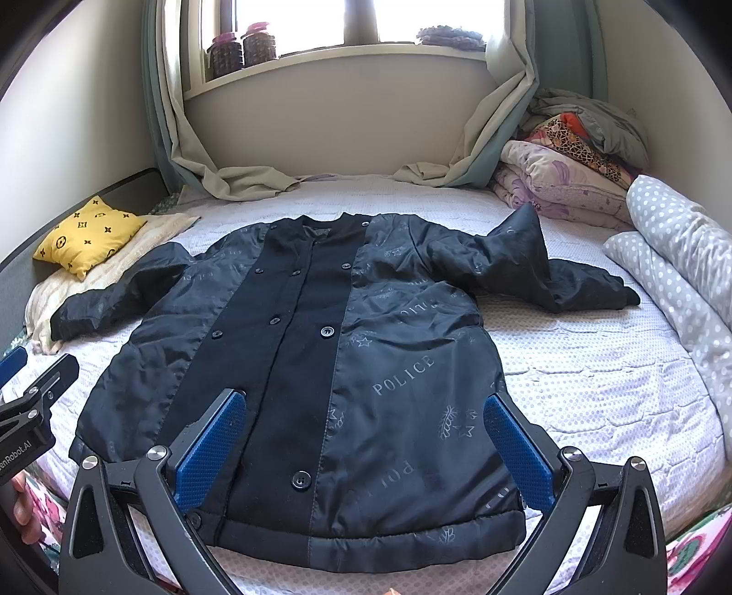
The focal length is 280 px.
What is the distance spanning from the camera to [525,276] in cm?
31.0

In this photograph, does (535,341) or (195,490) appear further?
(535,341)

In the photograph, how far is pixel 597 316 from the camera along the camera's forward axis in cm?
31.1

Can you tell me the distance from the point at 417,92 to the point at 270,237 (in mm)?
809

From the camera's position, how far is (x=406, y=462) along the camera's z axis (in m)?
0.177

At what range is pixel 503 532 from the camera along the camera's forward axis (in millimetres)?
116

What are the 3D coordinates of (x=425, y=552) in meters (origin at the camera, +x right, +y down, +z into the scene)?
(0.038, 0.143, 0.121)

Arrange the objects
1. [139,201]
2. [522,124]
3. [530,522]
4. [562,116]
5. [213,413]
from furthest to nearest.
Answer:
[139,201] → [522,124] → [562,116] → [530,522] → [213,413]

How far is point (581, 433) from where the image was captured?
0.608 ft

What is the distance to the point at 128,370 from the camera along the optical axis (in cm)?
25.7

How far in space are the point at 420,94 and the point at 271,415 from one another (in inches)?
43.44

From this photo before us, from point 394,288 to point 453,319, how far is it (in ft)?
0.353

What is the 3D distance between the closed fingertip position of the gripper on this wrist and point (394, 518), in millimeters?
98

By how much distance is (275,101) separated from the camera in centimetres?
84.2

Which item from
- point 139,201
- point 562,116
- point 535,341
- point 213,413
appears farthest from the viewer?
point 139,201

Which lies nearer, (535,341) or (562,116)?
(535,341)

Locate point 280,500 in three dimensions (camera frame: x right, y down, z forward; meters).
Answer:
(-0.059, 0.134, 0.166)

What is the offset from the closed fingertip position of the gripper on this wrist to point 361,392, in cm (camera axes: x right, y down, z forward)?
(-0.2, 3.1, 10.7)

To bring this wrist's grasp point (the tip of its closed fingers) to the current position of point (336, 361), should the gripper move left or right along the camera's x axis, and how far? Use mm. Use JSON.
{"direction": "left", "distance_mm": 27}

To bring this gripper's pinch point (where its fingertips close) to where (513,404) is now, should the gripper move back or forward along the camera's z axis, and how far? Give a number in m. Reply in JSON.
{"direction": "back", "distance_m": 0.034}

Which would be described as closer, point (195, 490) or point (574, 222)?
point (195, 490)

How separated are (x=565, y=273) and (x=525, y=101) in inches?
25.59

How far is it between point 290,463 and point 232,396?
0.377 feet

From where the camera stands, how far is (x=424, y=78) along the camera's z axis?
75.1 centimetres

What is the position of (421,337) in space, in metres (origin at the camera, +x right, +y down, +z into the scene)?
(0.058, 0.023, 0.275)

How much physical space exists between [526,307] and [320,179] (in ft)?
2.967

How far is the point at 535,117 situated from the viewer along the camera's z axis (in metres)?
0.614
